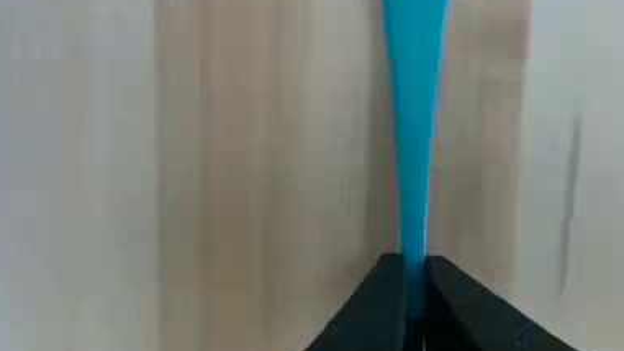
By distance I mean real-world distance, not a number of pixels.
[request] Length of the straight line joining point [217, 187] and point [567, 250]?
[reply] Looks like 6.9 cm.
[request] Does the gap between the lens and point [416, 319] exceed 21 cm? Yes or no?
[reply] No.
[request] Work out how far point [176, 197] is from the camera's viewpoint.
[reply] Roughly 10.7 cm from the viewpoint.
